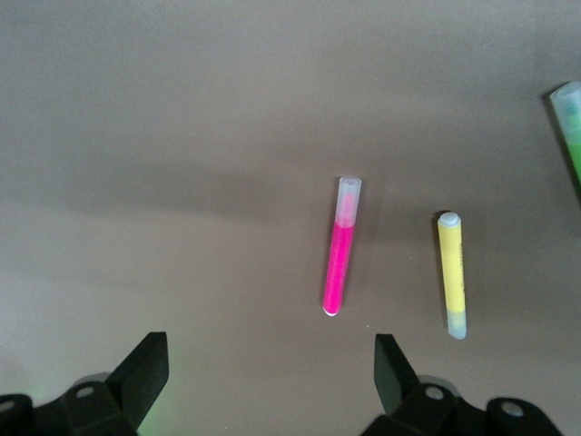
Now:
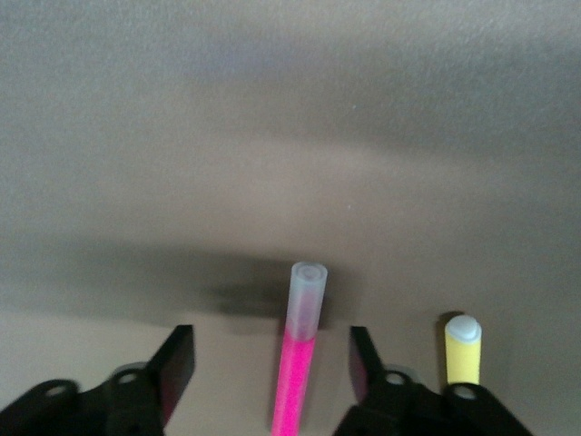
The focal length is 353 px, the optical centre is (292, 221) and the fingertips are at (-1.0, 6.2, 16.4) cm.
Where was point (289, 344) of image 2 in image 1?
[338, 230]
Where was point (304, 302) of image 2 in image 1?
[348, 200]
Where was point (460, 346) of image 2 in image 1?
[448, 230]
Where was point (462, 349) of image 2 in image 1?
[449, 232]
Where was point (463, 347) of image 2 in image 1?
[449, 230]
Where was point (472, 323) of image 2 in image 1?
[455, 215]
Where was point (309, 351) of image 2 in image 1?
[350, 234]
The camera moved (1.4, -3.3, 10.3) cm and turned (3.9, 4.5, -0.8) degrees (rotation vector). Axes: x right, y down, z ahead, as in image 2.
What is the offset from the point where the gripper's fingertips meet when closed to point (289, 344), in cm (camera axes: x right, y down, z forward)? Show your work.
Same point in image 1: (338, 230)
Lens distortion: small
Without the rotation = (338, 230) rotated by (-3.9, -4.5, 0.8) degrees = (310, 254)
Shift in y = 254 - 344 = -90 px
Pixels from centre = 254 - 221 = 33 px
Depth = (focal length · move down - pixels from centre · move ahead) / shift = (353 · (-3.3) - 33 · 10.3) / (-90) = (-1164.9 - 339.9) / (-90) = -1504.8 / (-90) = 16.7 cm
Right of the camera = (x - centre x) · depth / focal length = (289 - 292) · 16.7 / 353 = -0.1 cm
Down from the camera = (y - centre y) · depth / focal length = (344 - 221) · 16.7 / 353 = 5.8 cm
From the fingertips = (right, down, depth) - fingertips = (-0.1, 5.8, 16.7) - (-1.0, 6.2, 16.4) = (0.9, -0.4, 0.3) cm
Between the fingers? yes
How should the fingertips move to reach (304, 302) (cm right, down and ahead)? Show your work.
Same point in image 1: (348, 200)
Lens distortion: small
Without the rotation = (348, 200) rotated by (-3.9, -4.5, 0.8) degrees = (320, 225)
Shift in y = 225 - 302 = -77 px
Pixels from centre = 225 - 221 = 4 px
Depth = (focal length · move down - pixels from centre · move ahead) / shift = (353 · (-3.3) - 4 · 10.3) / (-77) = (-1164.9 - 41.2) / (-77) = -1206.1 / (-77) = 15.7 cm
Right of the camera = (x - centre x) · depth / focal length = (304 - 292) · 15.7 / 353 = 0.5 cm
Down from the camera = (y - centre y) · depth / focal length = (302 - 221) · 15.7 / 353 = 3.6 cm
From the fingertips = (right, down, depth) - fingertips = (0.5, 3.6, 15.7) - (-1.0, 6.2, 16.4) = (1.5, -2.6, -0.7) cm
Between the fingers? no
